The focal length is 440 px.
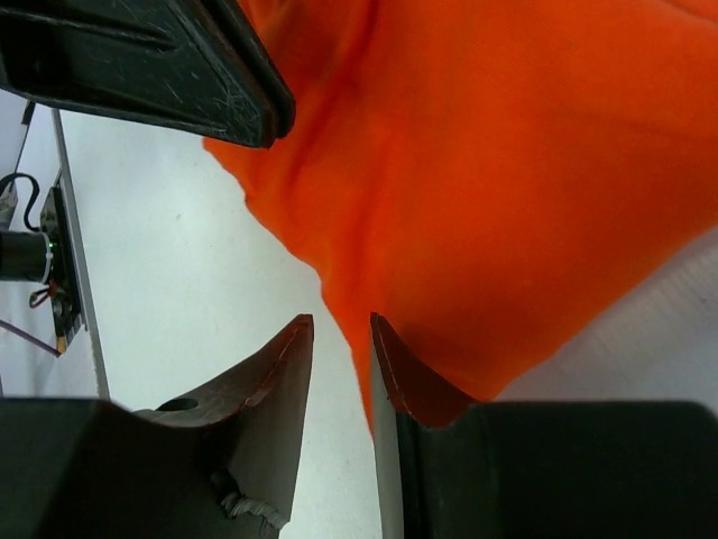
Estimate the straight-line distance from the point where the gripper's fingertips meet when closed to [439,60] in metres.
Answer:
0.097

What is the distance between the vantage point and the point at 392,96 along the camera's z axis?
0.166 metres

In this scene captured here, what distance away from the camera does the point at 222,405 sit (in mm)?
73

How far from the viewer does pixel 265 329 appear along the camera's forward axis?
0.264m

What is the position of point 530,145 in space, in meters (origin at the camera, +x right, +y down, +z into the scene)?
(0.047, -0.036, 0.122)

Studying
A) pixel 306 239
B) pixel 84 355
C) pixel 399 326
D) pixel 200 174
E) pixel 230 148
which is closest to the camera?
pixel 399 326

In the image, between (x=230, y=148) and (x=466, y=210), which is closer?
(x=466, y=210)

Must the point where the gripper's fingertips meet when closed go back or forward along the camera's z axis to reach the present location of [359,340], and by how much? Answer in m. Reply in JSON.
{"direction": "forward", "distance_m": 0.021}

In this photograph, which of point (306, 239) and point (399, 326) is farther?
point (306, 239)

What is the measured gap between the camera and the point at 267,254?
10.45 inches

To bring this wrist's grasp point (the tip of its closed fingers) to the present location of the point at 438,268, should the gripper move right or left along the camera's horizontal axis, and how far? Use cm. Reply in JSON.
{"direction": "right", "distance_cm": 3.2}

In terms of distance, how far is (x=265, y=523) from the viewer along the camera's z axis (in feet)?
0.259

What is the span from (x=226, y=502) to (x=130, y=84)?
0.405 feet

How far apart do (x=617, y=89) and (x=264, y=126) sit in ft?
0.304

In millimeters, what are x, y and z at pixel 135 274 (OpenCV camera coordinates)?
(-206, -2, 402)

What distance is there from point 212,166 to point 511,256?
251 millimetres

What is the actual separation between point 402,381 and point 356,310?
0.084 m

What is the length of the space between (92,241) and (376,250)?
17.58 inches

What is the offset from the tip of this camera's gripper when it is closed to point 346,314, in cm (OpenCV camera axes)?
(0.1, -0.1, 2.4)

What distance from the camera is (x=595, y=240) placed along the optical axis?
0.113 m

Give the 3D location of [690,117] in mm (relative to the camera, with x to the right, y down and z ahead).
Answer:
(74, -35, 97)

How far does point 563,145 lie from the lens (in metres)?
0.116

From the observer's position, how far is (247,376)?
0.090 meters

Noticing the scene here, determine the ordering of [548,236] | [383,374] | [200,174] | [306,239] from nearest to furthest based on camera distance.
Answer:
1. [383,374]
2. [548,236]
3. [306,239]
4. [200,174]

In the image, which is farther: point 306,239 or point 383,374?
point 306,239

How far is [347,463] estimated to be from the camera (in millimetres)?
215

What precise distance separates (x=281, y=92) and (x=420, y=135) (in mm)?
50
